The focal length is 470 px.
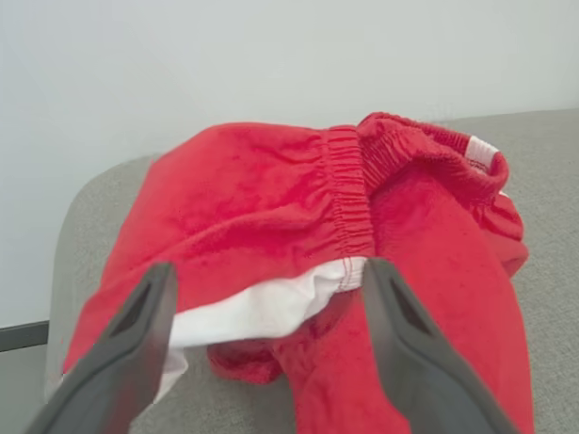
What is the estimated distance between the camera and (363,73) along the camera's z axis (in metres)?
0.548

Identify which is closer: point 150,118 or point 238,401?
point 238,401

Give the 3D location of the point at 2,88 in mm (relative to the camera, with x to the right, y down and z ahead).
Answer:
(-280, -127, 438)

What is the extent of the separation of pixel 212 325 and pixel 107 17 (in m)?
0.380

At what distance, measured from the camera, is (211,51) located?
0.479 meters

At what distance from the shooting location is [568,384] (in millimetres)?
244

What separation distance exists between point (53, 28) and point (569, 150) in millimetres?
494

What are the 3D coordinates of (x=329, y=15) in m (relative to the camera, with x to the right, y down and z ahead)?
(0.040, -0.203, 0.492)

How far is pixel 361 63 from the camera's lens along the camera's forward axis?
54.0 centimetres

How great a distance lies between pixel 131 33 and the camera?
0.442 metres

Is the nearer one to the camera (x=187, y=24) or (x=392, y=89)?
(x=187, y=24)

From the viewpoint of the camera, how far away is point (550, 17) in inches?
22.64

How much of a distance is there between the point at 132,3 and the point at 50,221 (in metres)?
0.282

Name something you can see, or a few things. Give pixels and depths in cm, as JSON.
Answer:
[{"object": "wall", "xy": [18, 64], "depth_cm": 42.7}]

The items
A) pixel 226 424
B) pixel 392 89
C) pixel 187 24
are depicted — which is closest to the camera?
pixel 226 424

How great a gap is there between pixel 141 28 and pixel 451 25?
33.3 cm

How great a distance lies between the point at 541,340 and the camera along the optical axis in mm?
267

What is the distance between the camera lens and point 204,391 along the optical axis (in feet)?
0.659
